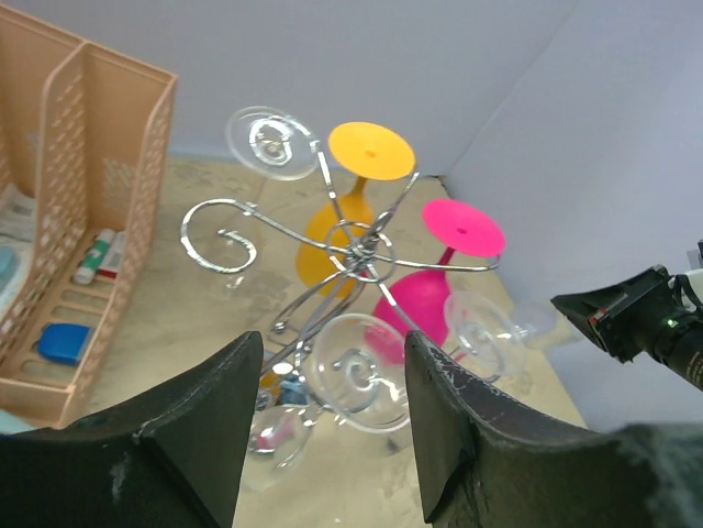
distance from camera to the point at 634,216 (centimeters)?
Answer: 73.5 cm
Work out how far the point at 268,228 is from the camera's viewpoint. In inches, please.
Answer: 28.7 in
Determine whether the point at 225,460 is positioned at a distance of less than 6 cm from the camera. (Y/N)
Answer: N
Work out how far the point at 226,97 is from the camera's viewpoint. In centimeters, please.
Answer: 71.1 cm
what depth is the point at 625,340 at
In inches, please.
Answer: 18.1 in
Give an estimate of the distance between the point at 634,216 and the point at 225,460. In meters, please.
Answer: 0.825 m
